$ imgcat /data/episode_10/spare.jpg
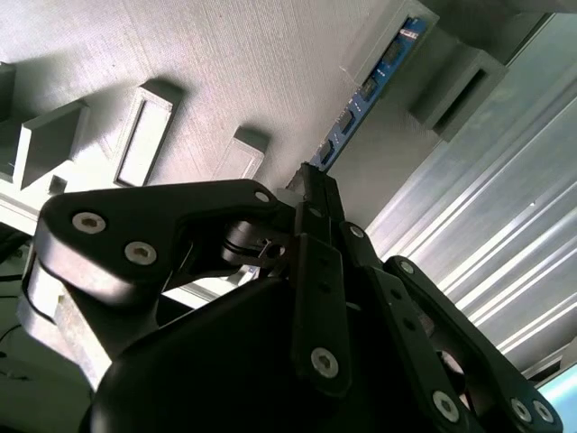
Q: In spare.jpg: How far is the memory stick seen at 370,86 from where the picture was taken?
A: about 14.5 centimetres
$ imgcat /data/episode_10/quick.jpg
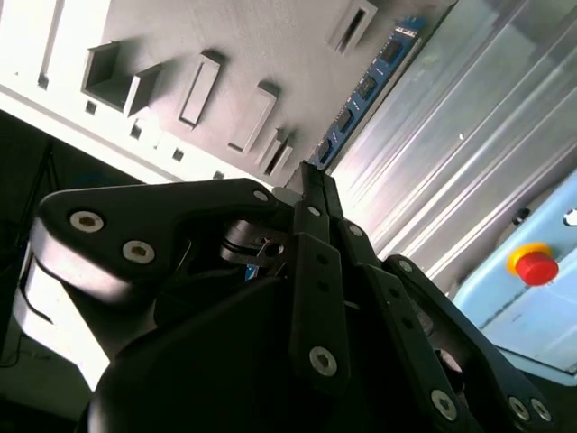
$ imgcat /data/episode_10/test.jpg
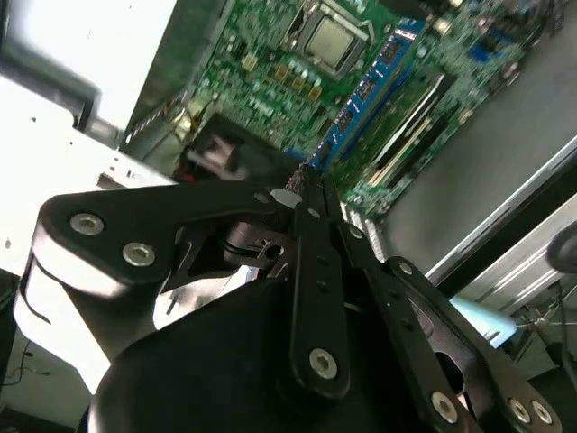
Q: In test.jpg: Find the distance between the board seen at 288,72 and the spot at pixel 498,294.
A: about 40.4 centimetres
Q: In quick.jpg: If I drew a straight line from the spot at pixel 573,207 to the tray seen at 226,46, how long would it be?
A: about 29.4 centimetres
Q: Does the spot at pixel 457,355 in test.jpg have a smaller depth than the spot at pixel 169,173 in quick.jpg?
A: yes
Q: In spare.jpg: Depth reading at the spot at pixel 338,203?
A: about 14.5 centimetres
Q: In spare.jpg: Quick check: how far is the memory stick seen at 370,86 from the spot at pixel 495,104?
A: about 7.3 centimetres
